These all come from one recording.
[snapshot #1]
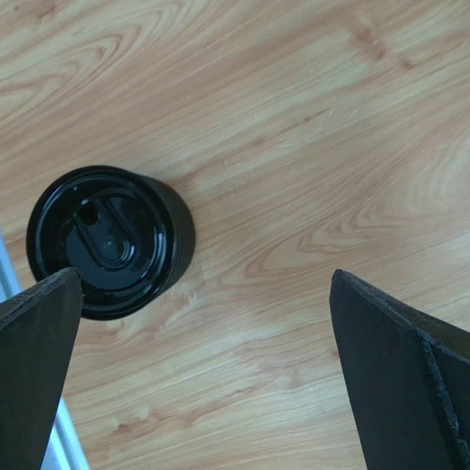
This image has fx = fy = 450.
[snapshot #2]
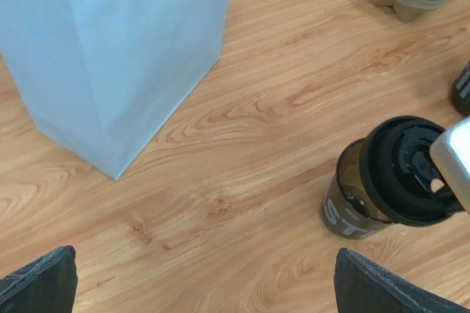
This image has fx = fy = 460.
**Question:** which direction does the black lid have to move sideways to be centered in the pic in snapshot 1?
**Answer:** right

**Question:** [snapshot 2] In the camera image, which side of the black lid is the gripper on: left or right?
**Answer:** left

